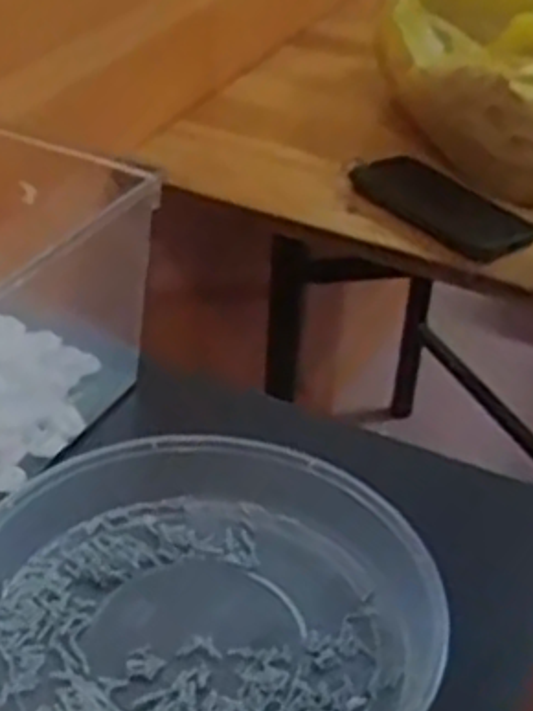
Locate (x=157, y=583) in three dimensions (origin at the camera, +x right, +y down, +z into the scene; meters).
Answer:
(-0.058, 0.120, 0.554)

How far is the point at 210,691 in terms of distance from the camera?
0.497 metres

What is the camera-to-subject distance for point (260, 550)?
1.916 ft

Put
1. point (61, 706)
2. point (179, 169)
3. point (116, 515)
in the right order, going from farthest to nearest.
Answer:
point (179, 169), point (116, 515), point (61, 706)

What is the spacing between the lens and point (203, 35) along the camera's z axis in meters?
1.182

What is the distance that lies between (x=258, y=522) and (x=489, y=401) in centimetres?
111.0

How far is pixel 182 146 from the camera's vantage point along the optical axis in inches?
40.47

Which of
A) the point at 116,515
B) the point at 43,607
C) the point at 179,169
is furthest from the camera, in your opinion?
the point at 179,169

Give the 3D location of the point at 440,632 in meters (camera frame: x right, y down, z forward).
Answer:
(0.084, 0.134, 0.509)

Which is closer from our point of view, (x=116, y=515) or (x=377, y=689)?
(x=377, y=689)

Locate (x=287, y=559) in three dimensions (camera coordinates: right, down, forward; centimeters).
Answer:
(1.2, 11.2, 58.1)

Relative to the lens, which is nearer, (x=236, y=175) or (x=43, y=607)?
(x=43, y=607)

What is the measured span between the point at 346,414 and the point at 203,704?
1.569 m

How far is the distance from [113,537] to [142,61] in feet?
2.328

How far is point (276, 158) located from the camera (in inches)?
40.91

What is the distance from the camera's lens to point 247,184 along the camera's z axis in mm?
1000

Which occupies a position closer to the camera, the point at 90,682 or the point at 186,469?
the point at 90,682

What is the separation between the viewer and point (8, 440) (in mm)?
635

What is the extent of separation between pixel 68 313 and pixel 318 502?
22.8 cm

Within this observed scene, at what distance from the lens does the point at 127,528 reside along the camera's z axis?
58.5 centimetres

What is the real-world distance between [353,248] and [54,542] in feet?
1.533

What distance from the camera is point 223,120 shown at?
4.071 ft

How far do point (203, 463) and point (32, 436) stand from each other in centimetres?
11.1
